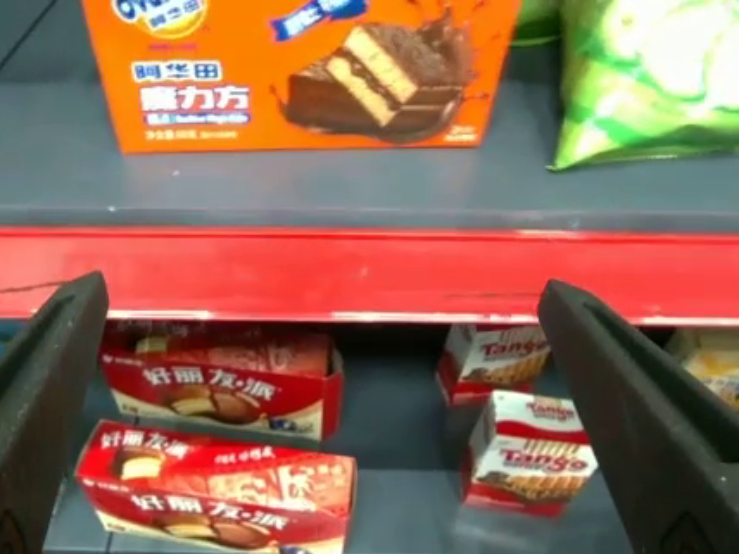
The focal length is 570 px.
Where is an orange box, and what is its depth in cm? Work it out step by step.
Pixel: (290, 69)
Endpoints: (101, 76), (499, 76)
Apparent size = 499 − 101 = 398 px
True size ≈ 17.9 cm
Depth = focal length × true size ÷ apparent size = 570 × 17.9 ÷ 398 = 25.6 cm
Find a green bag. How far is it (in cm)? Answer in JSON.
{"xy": [696, 69], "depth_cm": 24.6}
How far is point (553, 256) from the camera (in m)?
0.246
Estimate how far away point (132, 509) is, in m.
0.528
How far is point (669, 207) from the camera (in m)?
0.246
